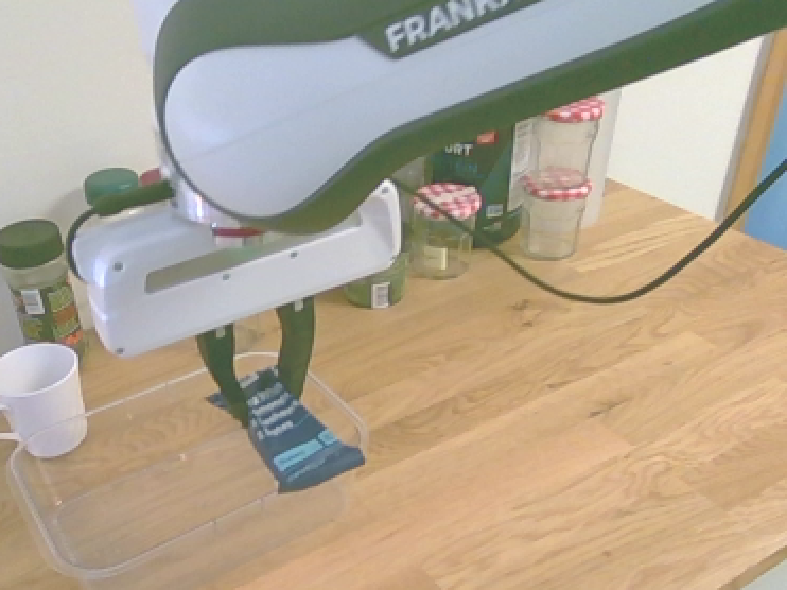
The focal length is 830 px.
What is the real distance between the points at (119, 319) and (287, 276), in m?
0.107
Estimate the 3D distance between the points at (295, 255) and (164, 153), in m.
0.102
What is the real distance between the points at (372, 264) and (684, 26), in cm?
30.9
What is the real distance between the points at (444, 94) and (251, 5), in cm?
7.3
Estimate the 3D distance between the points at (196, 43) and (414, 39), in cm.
8.0
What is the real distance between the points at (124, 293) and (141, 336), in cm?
3.2
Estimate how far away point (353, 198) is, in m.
0.308
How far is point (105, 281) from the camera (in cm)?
46.0
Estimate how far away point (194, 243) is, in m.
0.469
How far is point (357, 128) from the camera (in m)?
0.285
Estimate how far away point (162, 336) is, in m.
0.496
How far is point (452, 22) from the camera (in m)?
0.253
